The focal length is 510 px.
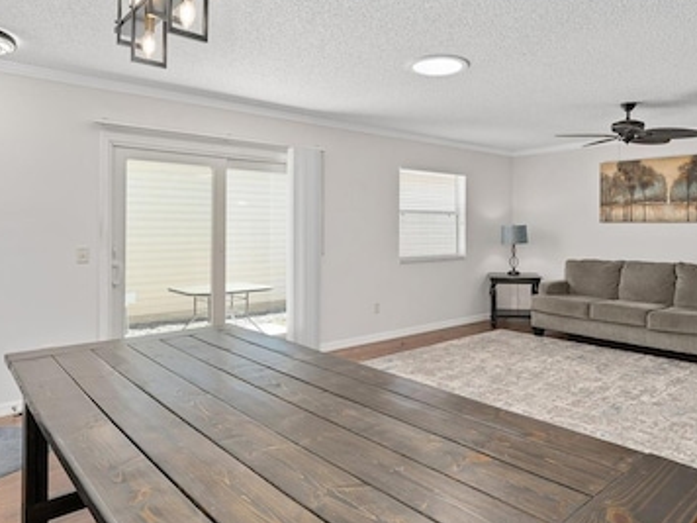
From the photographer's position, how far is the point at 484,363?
4790mm

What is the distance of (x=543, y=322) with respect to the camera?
5.77 metres

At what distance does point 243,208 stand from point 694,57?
384 cm

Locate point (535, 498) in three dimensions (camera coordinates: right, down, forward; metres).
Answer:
(0.37, 0.46, 1.00)

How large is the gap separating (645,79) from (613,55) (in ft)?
2.15

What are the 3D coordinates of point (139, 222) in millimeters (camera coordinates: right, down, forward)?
(-1641, -335, 4386)

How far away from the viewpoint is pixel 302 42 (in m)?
3.12

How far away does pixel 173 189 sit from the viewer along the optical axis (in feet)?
14.9

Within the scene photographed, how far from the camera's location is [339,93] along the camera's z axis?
4.26 meters

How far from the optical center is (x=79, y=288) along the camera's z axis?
162 inches

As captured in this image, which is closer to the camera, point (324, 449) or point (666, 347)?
point (324, 449)

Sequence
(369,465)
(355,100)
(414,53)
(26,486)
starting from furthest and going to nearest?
(355,100)
(414,53)
(26,486)
(369,465)

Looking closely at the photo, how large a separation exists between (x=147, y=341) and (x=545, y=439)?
6.16ft

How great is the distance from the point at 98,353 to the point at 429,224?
186 inches

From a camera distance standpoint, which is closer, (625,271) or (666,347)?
(666,347)

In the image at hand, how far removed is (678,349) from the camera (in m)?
4.60

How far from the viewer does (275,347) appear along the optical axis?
7.57 feet

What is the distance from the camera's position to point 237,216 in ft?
16.2

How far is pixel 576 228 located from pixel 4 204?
5943 millimetres

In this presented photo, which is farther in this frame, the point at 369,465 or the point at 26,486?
the point at 26,486

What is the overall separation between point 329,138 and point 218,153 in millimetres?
1198

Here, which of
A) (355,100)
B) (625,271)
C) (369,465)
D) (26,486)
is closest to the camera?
(369,465)

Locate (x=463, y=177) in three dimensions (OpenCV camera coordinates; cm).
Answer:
(156, -114, 666)
